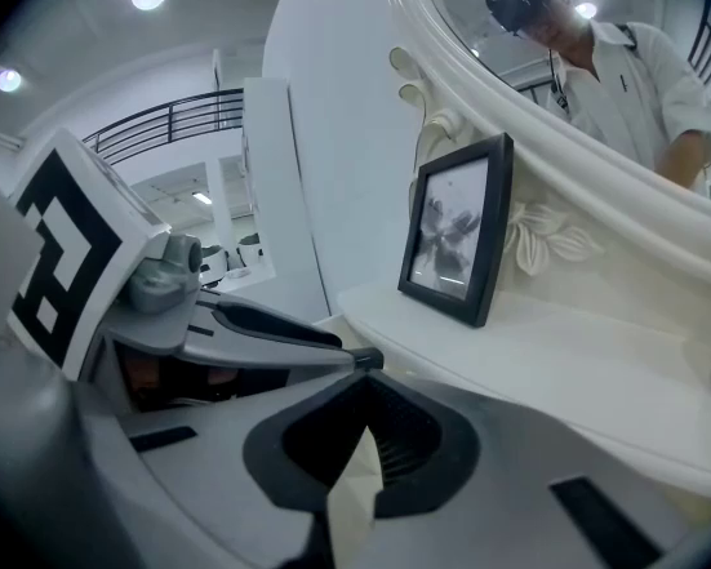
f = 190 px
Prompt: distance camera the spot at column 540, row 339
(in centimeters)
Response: About 10.2 cm.

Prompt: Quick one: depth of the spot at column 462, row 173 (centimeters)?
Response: About 15.0 cm.

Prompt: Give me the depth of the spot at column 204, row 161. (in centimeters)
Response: About 238.5 cm.

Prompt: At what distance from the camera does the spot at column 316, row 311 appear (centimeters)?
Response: About 122.1 cm.

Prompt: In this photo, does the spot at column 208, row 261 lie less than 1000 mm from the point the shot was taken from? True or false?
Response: False.

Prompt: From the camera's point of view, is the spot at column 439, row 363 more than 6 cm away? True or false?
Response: True.

